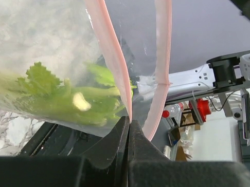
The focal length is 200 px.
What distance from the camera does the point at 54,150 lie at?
0.439m

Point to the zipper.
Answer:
[109,50]

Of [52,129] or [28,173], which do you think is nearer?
[28,173]

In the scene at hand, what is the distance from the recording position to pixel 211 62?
485 mm

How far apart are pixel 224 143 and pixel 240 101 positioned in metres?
1.903

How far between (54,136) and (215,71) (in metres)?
0.406

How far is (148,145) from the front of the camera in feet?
0.300

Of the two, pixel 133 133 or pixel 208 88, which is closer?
pixel 133 133

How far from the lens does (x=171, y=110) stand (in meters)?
0.937

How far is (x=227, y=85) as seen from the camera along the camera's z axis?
1.551 ft

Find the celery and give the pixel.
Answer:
(64, 98)

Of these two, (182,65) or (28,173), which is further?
(182,65)

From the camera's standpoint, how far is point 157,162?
3.3cm

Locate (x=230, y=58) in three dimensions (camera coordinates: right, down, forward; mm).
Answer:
(255, -86, 474)

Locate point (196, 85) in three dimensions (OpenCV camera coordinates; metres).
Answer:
(0.173, -0.020, 0.476)

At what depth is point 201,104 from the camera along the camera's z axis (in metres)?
1.348

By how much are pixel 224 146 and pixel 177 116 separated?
1718mm

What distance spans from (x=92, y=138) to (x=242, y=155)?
2.154 metres

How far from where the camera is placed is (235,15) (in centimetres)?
59.0
